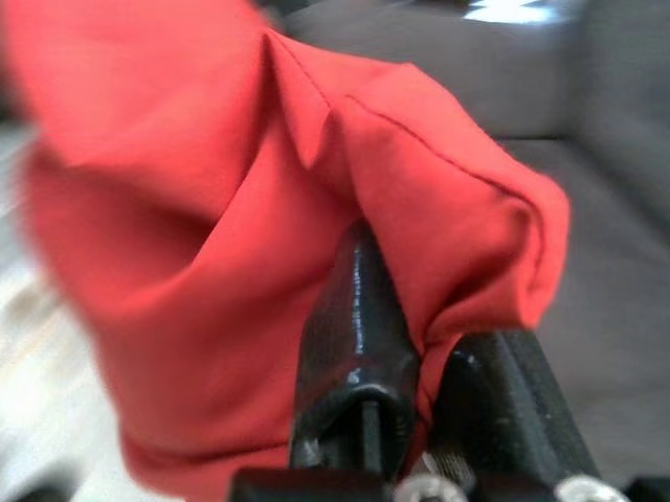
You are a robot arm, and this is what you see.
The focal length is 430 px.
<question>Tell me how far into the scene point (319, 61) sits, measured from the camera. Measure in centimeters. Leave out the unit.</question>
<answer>9.7</answer>
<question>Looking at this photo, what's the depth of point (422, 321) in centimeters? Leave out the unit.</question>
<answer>5.8</answer>
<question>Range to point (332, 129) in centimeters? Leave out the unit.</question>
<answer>7.8</answer>
